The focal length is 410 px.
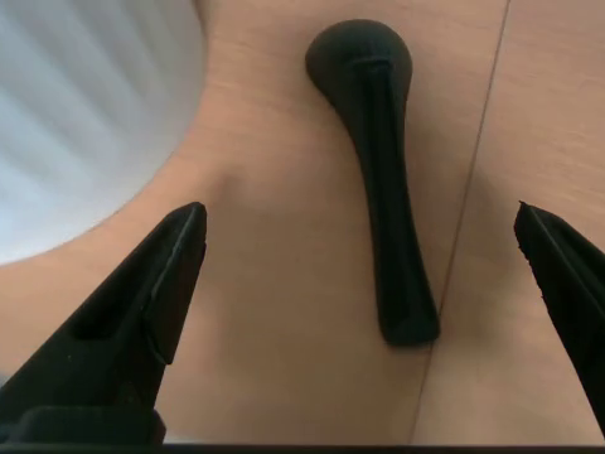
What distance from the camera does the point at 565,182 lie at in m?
0.161

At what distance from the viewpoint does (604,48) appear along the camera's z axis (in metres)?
0.180

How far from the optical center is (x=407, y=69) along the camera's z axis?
0.178 m

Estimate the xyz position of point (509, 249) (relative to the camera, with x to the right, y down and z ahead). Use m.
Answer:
(0.081, 0.009, 0.156)

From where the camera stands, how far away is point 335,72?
175 millimetres

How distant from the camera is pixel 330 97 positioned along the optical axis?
17.8cm

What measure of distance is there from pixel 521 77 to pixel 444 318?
0.377ft

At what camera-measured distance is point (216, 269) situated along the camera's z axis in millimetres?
162

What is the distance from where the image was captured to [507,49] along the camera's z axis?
183mm

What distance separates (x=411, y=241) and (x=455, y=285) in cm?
2.4

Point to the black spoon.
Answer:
[376, 189]

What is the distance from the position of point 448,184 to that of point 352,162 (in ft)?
0.132

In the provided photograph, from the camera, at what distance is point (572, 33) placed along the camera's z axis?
7.23 inches

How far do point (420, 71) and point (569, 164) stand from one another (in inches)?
2.97

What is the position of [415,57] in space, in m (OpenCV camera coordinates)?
(0.052, -0.078, 0.185)
